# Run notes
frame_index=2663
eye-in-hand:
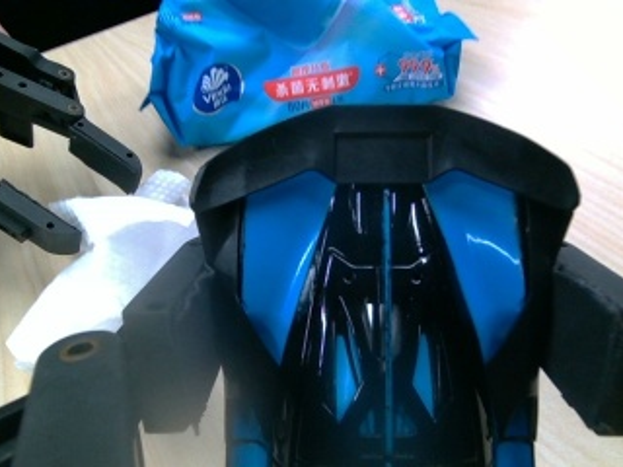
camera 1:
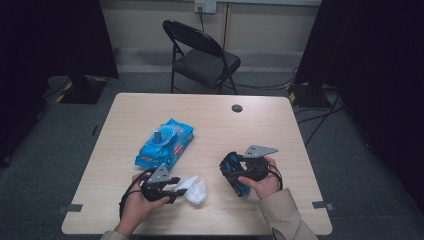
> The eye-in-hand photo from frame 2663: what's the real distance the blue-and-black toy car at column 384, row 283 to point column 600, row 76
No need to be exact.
291 millimeters.
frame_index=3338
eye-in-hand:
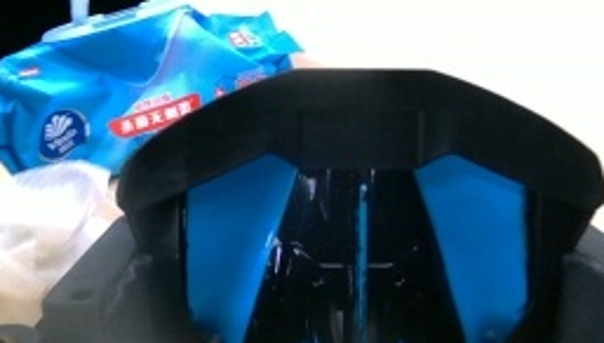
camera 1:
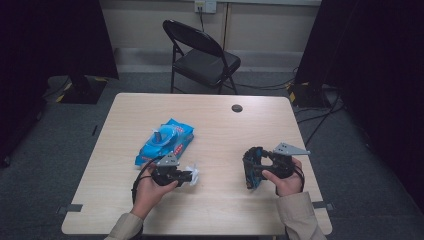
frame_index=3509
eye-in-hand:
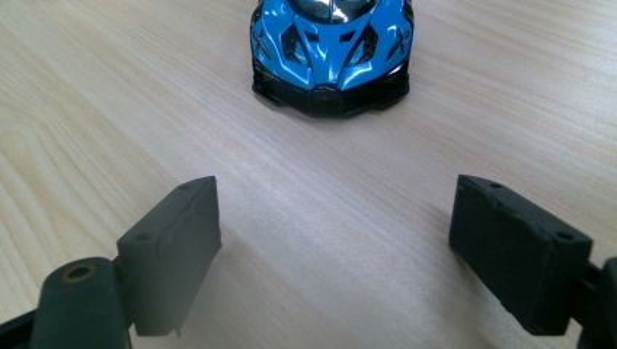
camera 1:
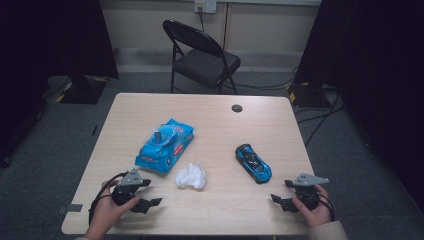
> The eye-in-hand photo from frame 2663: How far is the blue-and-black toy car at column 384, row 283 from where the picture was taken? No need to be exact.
79 millimeters.
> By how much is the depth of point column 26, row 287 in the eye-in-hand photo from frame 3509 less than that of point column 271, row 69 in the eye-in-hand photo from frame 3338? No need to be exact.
229 millimeters.
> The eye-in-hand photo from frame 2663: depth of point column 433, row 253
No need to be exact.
78 millimeters.
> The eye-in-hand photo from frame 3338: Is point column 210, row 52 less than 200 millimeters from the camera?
No.
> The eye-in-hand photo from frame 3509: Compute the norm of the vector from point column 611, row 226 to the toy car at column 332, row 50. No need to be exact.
111 millimeters.
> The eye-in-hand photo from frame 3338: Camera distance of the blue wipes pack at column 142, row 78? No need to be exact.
333 millimeters.
